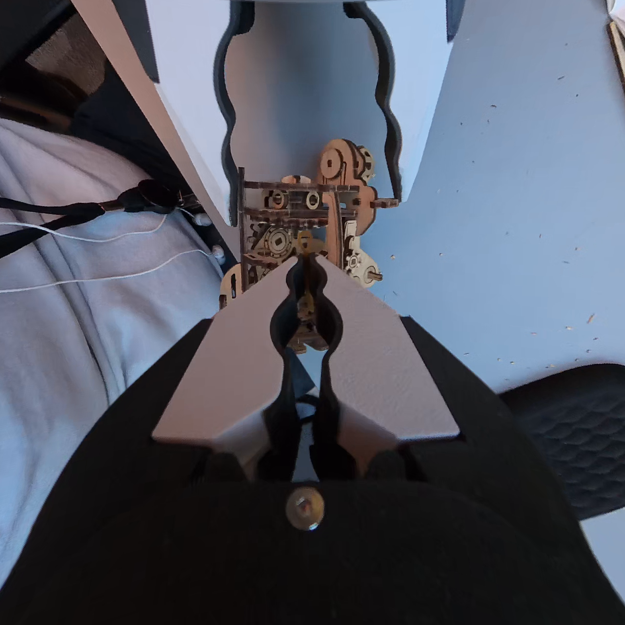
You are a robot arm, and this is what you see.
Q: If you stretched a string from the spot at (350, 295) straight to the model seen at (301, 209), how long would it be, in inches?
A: About 2.4 in
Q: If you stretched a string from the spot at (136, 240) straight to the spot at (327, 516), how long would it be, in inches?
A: About 9.6 in
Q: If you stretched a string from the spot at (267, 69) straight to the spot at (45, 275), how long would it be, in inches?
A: About 7.1 in
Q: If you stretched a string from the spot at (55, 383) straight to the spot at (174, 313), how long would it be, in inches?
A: About 3.3 in
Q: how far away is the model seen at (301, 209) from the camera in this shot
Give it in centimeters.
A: About 14.4 cm
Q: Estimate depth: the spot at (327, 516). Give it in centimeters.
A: About 5.3 cm
